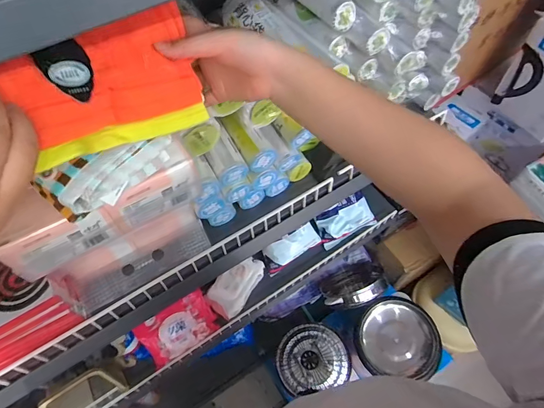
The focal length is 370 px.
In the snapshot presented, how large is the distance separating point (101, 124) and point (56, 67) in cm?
5.1

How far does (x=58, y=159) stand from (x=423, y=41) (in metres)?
0.641

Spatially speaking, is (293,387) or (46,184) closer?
(46,184)

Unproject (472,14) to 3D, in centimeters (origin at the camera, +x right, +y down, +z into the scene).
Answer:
(33.2, -31.3, 61.1)

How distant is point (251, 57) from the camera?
1.161 feet

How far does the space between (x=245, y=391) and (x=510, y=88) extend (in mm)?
1228

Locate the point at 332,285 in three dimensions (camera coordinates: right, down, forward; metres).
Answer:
(0.213, 0.285, 1.295)

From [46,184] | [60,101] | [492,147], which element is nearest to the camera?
[60,101]

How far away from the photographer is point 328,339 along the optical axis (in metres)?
1.093

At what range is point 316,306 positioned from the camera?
1290 millimetres

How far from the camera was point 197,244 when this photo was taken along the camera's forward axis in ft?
2.000

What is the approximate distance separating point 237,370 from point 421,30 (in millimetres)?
1148

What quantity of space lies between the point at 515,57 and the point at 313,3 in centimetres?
51.2

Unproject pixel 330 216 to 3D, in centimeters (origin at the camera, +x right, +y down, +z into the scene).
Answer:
(16.3, 3.5, 102.1)

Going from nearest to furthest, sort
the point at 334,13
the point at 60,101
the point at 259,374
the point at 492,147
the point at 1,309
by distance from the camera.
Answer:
the point at 60,101
the point at 1,309
the point at 334,13
the point at 492,147
the point at 259,374

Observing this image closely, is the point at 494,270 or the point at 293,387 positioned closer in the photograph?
the point at 494,270

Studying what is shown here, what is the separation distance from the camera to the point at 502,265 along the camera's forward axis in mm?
290

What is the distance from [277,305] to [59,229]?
981 millimetres

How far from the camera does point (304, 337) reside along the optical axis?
3.565 feet

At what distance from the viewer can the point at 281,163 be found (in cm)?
63.4

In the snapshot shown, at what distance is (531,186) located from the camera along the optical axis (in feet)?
2.706

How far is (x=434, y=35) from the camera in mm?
663

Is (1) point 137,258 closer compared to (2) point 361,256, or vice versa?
(1) point 137,258
